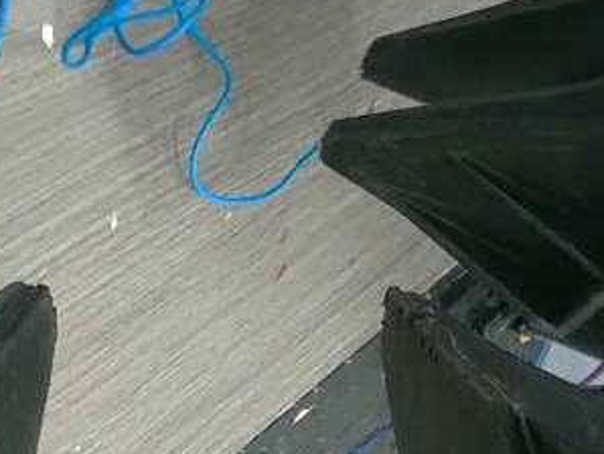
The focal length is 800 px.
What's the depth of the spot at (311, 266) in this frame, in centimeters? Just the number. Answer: 32.5
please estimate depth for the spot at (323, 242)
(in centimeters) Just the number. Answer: 32.6
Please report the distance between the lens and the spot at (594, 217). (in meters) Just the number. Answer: 0.203
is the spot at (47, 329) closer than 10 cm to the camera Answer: no
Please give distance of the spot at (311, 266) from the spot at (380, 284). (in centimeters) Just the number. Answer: 5.6
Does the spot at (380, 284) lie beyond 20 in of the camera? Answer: no
